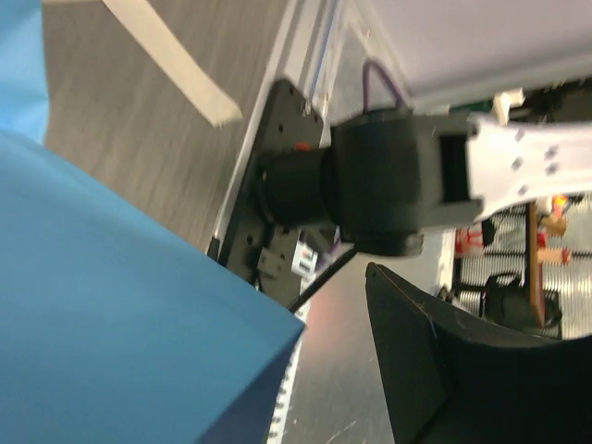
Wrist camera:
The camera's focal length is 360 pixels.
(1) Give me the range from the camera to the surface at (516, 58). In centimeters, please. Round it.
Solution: Somewhere near 50 cm.
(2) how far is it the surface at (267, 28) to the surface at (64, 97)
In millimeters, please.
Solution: Roughly 191 mm in a straight line.
